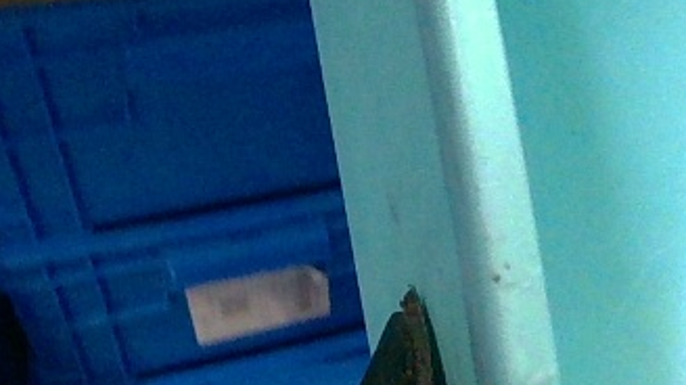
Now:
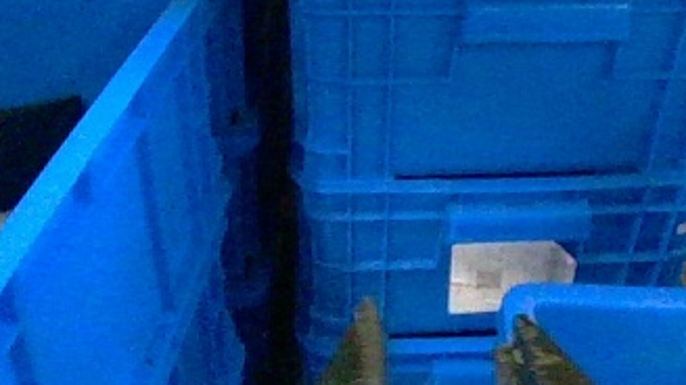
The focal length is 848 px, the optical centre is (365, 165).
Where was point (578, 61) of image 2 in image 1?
[278, 81]
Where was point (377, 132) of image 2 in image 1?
[57, 189]
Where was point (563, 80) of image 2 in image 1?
[266, 102]
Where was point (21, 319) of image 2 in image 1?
out of view
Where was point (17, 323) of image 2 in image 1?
out of view
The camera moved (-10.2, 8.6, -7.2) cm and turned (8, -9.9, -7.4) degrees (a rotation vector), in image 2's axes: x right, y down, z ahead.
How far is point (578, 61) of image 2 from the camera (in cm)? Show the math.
Same point in image 1: (278, 81)
Lens distortion: small
With the camera's turn undone = (278, 81) rotated by (-8, 9.9, 7.4) degrees = (429, 199)
Disparity in x = 429 - 578 = -149 px
Pixels from centre = 429 - 365 = 64 px
Depth = (focal length * move right - pixels from centre * move ahead) / disparity = (848 * (-10.2) - 64 * (-7.2)) / (-149) = (-8649.6 - (-460.8)) / (-149) = -8188.8 / (-149) = 55.0 cm
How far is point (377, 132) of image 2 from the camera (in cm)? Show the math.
Same point in image 1: (57, 189)
Lens distortion: small
With the camera's turn undone = (57, 189) rotated by (-8, 9.9, 7.4) degrees = (204, 275)
Disparity in x = 204 - 377 = -173 px
Pixels from centre = 204 - 365 = -161 px
Depth = (focal length * move right - pixels from centre * move ahead) / disparity = (848 * (-10.2) - (-161) * (-7.2)) / (-173) = (-8649.6 - 1159.2) / (-173) = -9808.8 / (-173) = 56.7 cm
